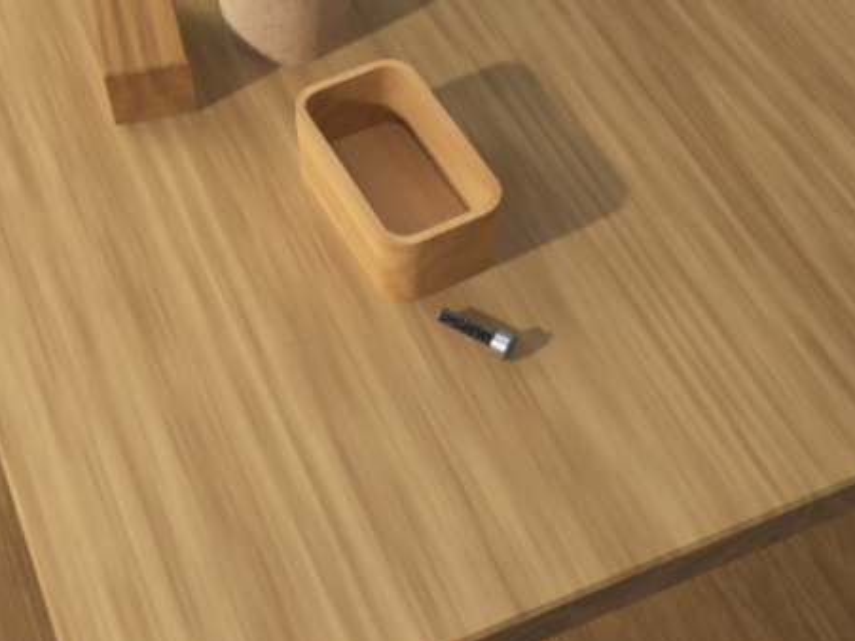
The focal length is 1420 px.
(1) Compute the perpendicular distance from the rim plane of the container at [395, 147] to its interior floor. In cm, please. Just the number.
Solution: 3
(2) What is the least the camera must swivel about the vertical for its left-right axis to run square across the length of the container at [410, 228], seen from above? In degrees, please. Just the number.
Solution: 30
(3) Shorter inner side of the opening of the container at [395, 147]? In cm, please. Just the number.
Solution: 4
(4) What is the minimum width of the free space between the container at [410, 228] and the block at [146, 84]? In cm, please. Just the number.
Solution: 5
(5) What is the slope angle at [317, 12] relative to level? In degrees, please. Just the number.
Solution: 87
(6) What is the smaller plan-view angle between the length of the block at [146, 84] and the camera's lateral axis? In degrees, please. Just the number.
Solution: 76
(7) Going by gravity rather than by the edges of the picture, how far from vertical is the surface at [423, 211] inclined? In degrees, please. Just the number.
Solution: 90
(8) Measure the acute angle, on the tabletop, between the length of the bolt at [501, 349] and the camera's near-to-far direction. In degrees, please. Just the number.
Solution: 60
